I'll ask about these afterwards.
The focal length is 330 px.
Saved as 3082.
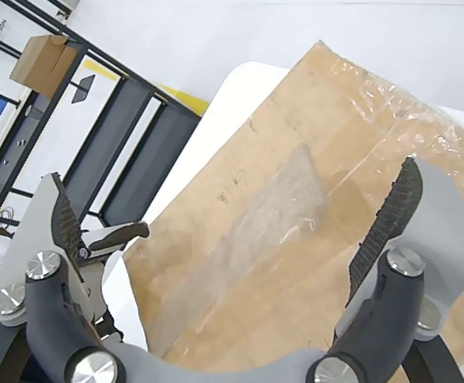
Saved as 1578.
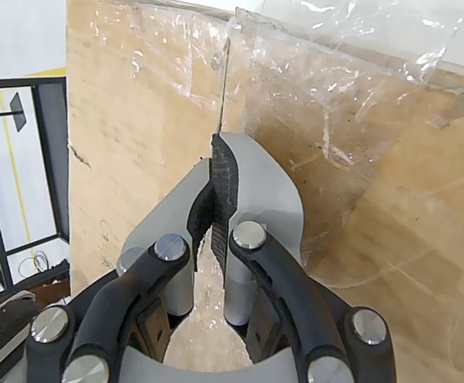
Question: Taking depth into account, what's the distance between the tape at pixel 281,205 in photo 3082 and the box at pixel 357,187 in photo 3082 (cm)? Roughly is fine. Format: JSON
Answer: {"result_cm": 6}

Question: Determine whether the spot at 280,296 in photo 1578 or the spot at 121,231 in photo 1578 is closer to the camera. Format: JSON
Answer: {"result": "spot at 280,296 in photo 1578"}

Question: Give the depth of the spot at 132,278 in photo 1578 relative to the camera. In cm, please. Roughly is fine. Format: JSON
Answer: {"result_cm": 8}

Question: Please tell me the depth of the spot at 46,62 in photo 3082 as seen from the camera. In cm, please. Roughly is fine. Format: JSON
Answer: {"result_cm": 111}

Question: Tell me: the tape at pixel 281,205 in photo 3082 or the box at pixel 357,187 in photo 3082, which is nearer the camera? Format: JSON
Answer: {"result": "box"}

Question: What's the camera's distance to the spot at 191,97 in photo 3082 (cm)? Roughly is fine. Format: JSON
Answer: {"result_cm": 169}

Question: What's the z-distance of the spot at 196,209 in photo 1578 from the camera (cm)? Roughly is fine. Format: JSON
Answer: {"result_cm": 10}

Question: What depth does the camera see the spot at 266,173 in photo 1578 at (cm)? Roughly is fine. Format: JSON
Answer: {"result_cm": 10}

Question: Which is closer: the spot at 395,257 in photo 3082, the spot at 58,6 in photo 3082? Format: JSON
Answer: {"result": "spot at 395,257 in photo 3082"}

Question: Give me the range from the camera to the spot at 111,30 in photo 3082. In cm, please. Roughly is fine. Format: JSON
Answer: {"result_cm": 268}

